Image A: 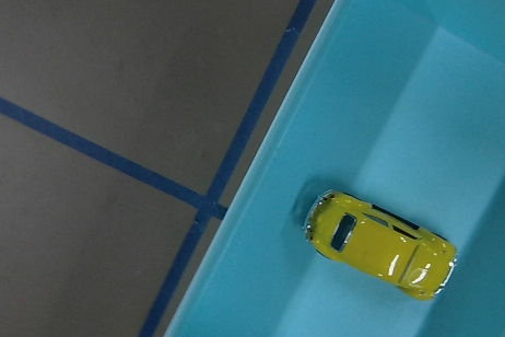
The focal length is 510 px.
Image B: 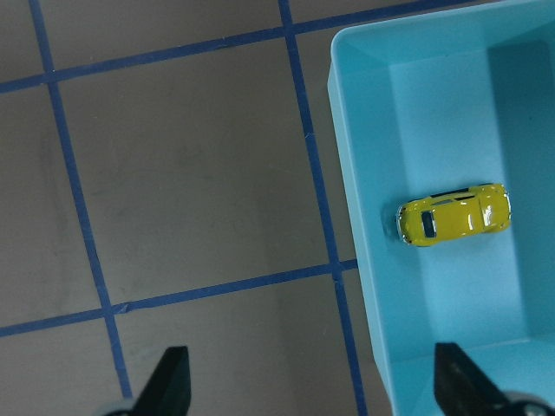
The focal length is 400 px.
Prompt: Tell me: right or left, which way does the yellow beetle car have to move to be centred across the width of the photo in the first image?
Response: Left

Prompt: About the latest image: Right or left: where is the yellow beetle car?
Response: Right

